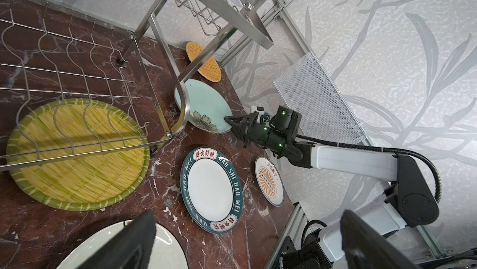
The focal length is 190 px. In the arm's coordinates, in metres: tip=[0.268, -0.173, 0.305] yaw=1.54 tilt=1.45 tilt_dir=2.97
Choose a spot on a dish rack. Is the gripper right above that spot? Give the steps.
Dish rack: pixel (207, 2)
Spot straight below the gripper: below the image
Offset right in the image ≈ -0.076 m
Offset up in the image ≈ 0.119 m
Image right, in the arm's axes = (cos(yaw), sin(yaw)) = (cos(1.54), sin(1.54)) = (0.031, 1.000)
Image up, in the arm's axes = (-sin(yaw), cos(yaw)) = (-1.000, 0.031)
Move = offset right · image right + offset up · image up = -0.076 · (0.031, 1.000) + 0.119 · (-1.000, 0.031) = (-0.121, -0.072) m
New position = tip + move = (0.268, -0.173) + (-0.121, -0.072) = (0.147, -0.245) m
Distance to move = √((-0.121)² + (-0.072)²) = 0.141 m
Lined up (within 0.02 m)? 0.141 ≥ 0.02, so no
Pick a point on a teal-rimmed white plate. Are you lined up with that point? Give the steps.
Teal-rimmed white plate: pixel (210, 184)
Spot straight below the gripper: below the image
Offset right in the image ≈ 0.186 m
Offset up in the image ≈ 0.239 m
Image right, in the arm's axes = (cos(yaw), sin(yaw)) = (cos(1.54), sin(1.54)) = (0.031, 1.000)
Image up, in the arm's axes = (-sin(yaw), cos(yaw)) = (-1.000, 0.031)
Move = offset right · image right + offset up · image up = 0.186 · (0.031, 1.000) + 0.239 · (-1.000, 0.031) = (-0.233, 0.193) m
New position = tip + move = (0.268, -0.173) + (-0.233, 0.193) = (0.035, 0.020) m
Distance to move = √((-0.233)² + 0.193²) = 0.303 m
Lined up (within 0.02 m)? 0.303 ≥ 0.02, so no
